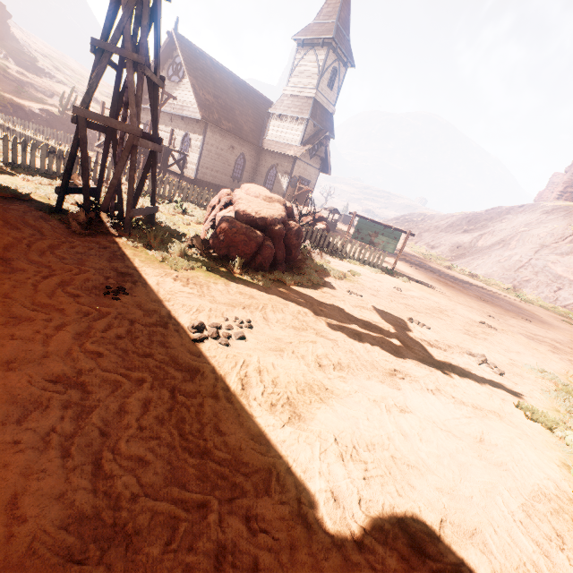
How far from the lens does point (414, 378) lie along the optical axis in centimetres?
486

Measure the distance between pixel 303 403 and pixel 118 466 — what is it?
193cm

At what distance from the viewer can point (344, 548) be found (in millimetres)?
2062

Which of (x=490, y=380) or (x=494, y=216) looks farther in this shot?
(x=494, y=216)

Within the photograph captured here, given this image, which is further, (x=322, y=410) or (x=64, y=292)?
(x=64, y=292)

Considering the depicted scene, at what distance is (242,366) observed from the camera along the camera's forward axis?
3.65 meters

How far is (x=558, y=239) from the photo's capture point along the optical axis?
3394 cm

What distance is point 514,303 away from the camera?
21.4m

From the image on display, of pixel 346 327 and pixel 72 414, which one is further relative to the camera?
pixel 346 327

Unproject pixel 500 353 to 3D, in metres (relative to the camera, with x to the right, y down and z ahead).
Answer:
(5.97, 1.86, 7.97)

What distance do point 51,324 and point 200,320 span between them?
5.57 feet

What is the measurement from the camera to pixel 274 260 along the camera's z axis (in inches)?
315

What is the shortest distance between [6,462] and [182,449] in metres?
1.11

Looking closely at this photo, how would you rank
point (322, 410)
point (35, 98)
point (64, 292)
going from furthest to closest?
1. point (35, 98)
2. point (64, 292)
3. point (322, 410)

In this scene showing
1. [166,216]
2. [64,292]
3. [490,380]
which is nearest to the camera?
[64,292]

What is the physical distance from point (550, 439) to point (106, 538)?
5.93m

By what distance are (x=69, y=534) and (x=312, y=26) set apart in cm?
3047

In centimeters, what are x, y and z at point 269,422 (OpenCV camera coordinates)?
(-17, 139, 293)

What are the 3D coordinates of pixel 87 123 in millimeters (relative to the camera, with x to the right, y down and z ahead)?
(-4623, -3792, 6648)

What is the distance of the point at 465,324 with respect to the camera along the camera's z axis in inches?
386

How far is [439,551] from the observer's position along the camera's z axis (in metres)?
2.27

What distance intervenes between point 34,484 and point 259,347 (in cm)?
268

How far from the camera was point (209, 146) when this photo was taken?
21.6m
